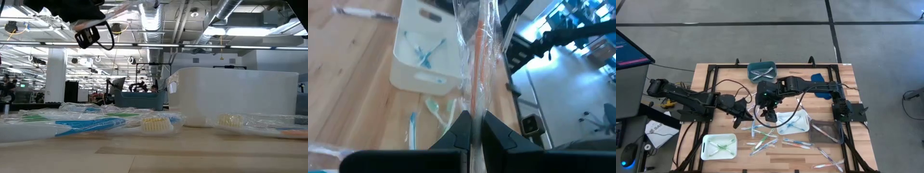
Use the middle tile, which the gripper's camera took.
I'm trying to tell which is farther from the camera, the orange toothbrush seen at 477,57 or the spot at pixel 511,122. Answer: the spot at pixel 511,122
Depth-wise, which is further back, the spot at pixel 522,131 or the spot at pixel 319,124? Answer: the spot at pixel 522,131
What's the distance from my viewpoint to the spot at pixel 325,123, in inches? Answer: around 8.4 inches
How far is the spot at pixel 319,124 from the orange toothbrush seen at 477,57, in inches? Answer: around 9.5 inches
